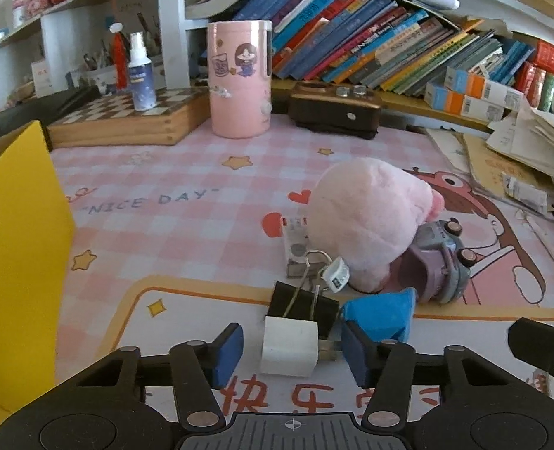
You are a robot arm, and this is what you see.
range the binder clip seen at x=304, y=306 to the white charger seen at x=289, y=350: 3.5 centimetres
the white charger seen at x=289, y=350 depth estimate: 14.7 centimetres
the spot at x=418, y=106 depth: 46.3 centimetres
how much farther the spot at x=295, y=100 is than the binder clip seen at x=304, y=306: 23.5 centimetres
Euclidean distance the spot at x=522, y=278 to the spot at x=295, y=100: 35.8 centimetres
